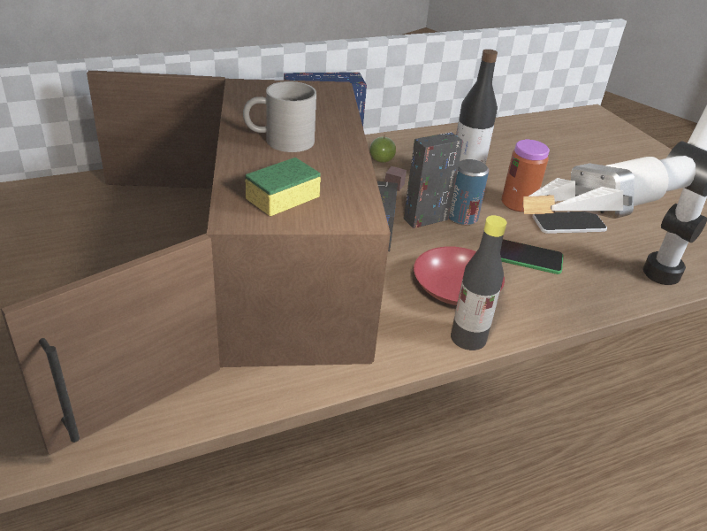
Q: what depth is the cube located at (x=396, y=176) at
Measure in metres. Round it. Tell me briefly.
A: Maybe 1.5 metres.
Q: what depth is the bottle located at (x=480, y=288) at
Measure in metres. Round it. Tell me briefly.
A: Maybe 1.0 metres.
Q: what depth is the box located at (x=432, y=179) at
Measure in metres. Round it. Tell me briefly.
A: Maybe 1.3 metres.
